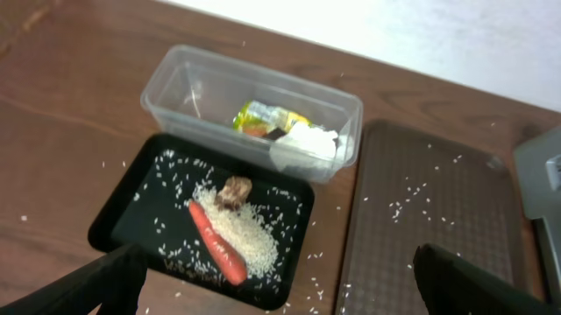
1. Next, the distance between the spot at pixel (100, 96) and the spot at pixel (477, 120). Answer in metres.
0.759 m
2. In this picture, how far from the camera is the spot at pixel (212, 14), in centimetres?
64.5 cm
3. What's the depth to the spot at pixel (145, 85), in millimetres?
528 mm
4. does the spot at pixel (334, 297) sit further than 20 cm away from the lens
Yes
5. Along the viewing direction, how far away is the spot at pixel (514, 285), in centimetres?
45.2 cm
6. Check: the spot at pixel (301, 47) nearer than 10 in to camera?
No
